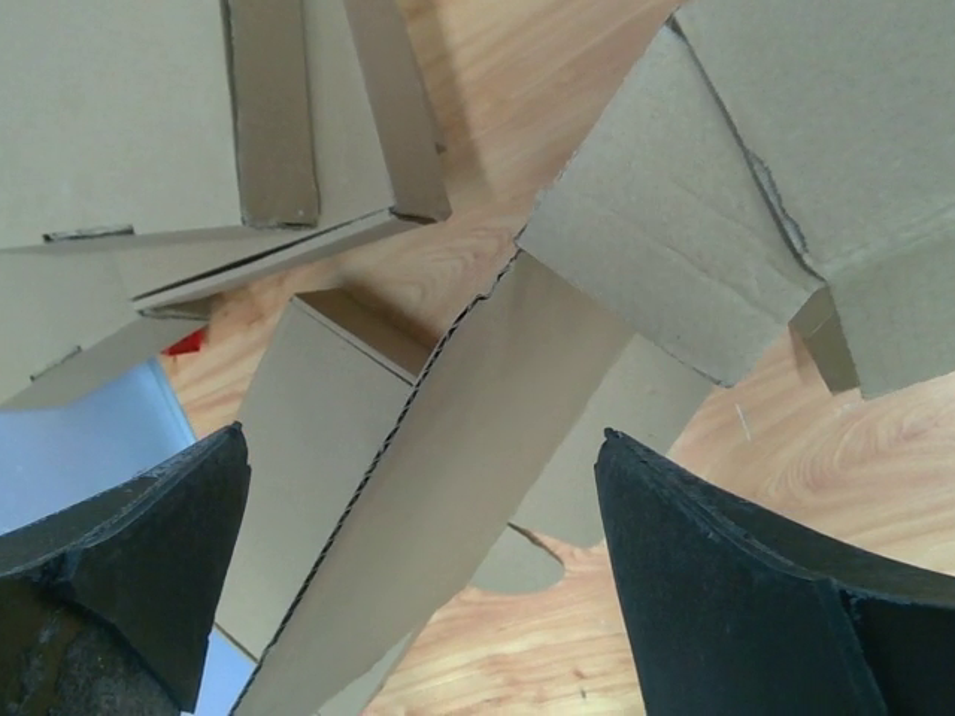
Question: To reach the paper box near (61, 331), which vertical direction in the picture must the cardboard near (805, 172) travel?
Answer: down

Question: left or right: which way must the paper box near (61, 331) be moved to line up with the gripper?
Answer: right

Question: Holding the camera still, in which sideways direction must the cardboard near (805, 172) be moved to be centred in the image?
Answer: left

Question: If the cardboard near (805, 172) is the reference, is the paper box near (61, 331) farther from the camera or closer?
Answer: farther

